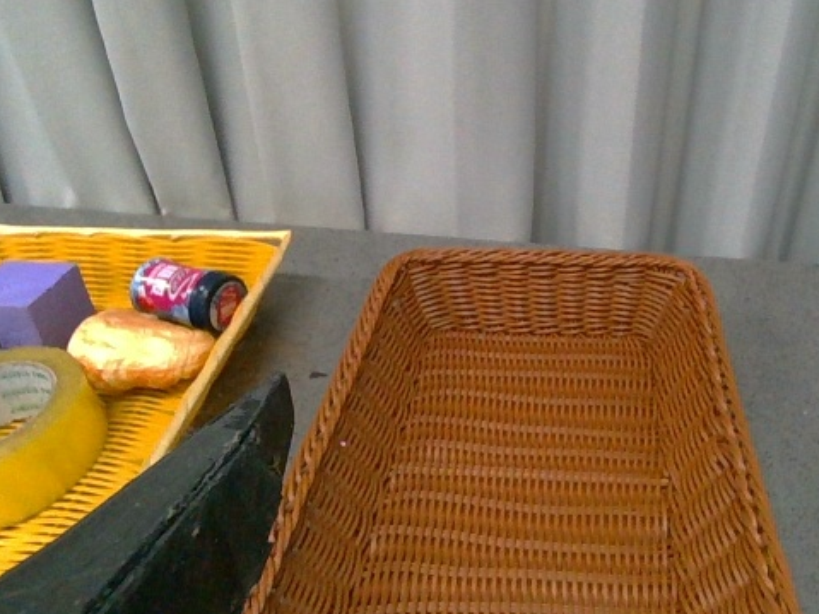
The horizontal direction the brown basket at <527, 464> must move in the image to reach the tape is left.
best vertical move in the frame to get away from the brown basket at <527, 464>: up
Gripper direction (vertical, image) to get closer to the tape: down.
